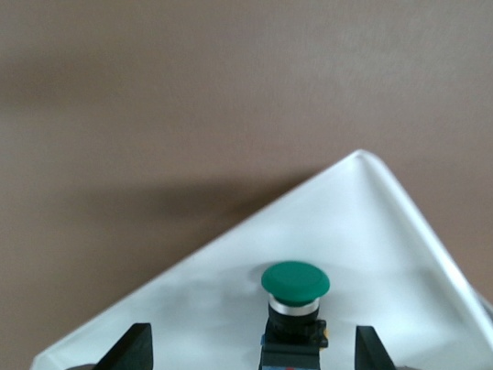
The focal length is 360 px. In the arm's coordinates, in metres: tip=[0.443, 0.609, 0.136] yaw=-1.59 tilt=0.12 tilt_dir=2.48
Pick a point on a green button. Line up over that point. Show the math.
Green button: pixel (294, 327)
Spot straight below the gripper: (267, 291)
Offset right in the picture ≈ 0.016 m
Offset up in the picture ≈ -0.022 m
Picture right, in the arm's axes = (cos(yaw), sin(yaw)) = (cos(-1.59), sin(-1.59)) = (-0.019, -1.000)
Picture up, in the arm's axes = (-sin(yaw), cos(yaw)) = (1.000, -0.019)
Move = offset right · picture right + offset up · picture up = 0.016 · (-0.019, -1.000) + (-0.022) · (1.000, -0.019) = (-0.022, -0.016) m
New position = tip + move = (0.443, 0.609) + (-0.022, -0.016) = (0.421, 0.593) m
Distance to move = √((-0.022)² + (-0.016)²) = 0.027 m
Lined up before moving (within 0.02 m)? 0.027 ≥ 0.02, so no
